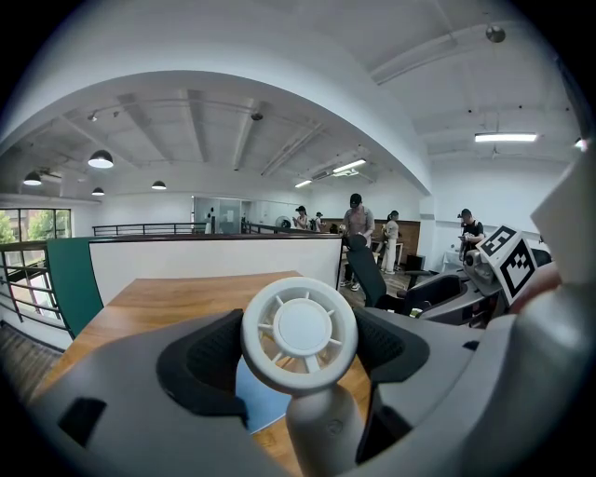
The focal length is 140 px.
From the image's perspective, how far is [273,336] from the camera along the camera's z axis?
0.232ft

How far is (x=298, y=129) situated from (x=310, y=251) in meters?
3.601

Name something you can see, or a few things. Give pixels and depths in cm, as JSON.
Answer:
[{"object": "white fan", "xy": [301, 329], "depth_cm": 7.6}]

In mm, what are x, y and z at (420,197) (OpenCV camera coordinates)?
(3526, -1205, 3162)

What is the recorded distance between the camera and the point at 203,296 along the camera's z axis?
0.518 metres

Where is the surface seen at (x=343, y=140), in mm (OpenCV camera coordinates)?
(1238, -2683, 3203)

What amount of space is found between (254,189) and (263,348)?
245.78 inches

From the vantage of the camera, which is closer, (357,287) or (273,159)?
(357,287)

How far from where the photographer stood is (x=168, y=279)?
0.590 m

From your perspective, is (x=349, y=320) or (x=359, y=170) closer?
(x=349, y=320)

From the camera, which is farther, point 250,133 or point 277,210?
point 277,210

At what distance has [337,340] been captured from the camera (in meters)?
0.076

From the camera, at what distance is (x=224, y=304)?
49.6cm

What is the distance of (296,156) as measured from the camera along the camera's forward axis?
4434 millimetres

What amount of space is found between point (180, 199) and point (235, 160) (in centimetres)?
257.4

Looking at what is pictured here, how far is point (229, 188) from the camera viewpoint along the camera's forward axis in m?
5.177

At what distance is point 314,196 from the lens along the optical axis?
5.947 metres

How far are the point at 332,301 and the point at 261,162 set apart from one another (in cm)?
600.4
